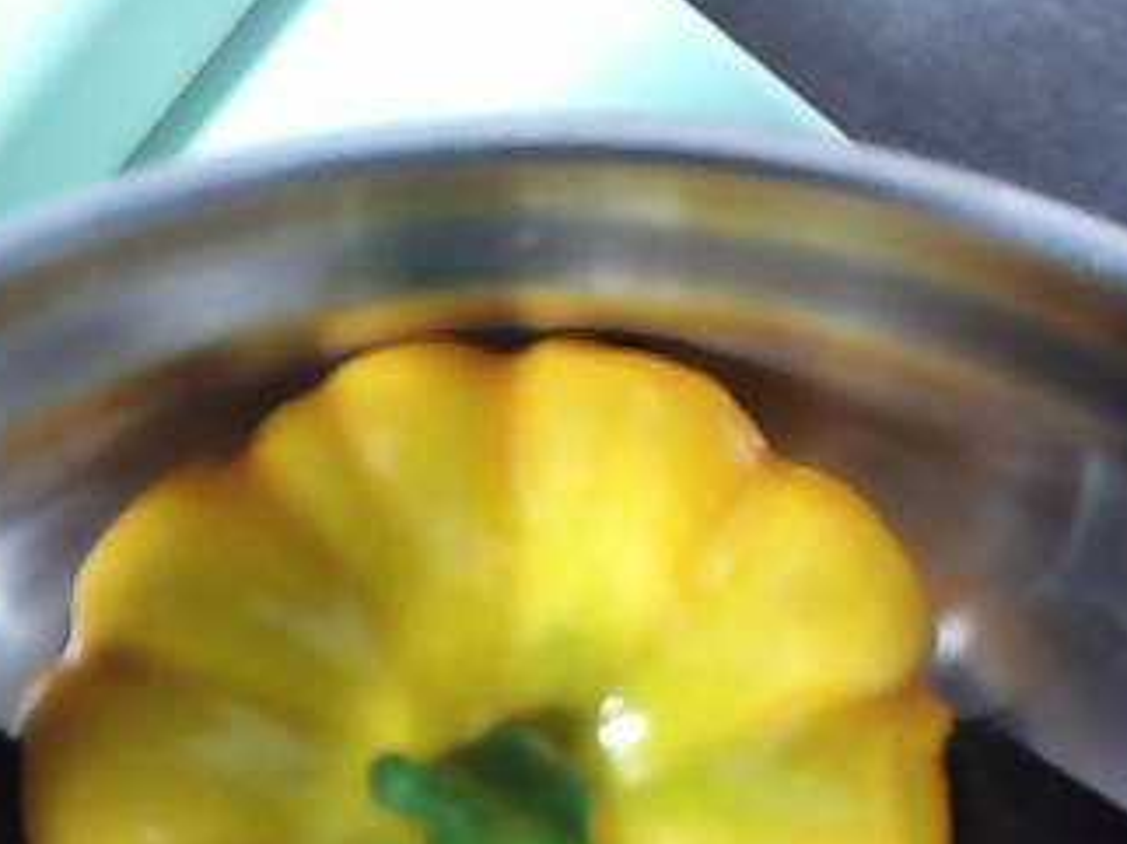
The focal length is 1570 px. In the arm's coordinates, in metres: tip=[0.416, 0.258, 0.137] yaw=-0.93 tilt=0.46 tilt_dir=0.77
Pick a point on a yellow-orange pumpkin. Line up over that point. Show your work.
Yellow-orange pumpkin: pixel (491, 793)
Spot straight below the gripper: (495, 780)
Error right in the picture ≈ 0.000 m
Error up in the picture ≈ 0.002 m
Picture right, in the arm's axes = (cos(yaw), sin(yaw)) = (cos(-0.93), sin(-0.93)) = (0.598, -0.802)
Picture up, in the arm's axes = (-sin(yaw), cos(yaw)) = (0.802, 0.598)
Move = error right × picture right + error up × picture up = 0.000 × (0.598, -0.802) + 0.002 × (0.802, 0.598) = (0.002, 0.001) m
Goal = tip + move = (0.416, 0.258) + (0.002, 0.001) = (0.418, 0.259) m
Distance to move = √(0.002² + 0.001²) = 0.002 m
Lined up before moving (within 0.02 m)? 0.002 < 0.02, so yes
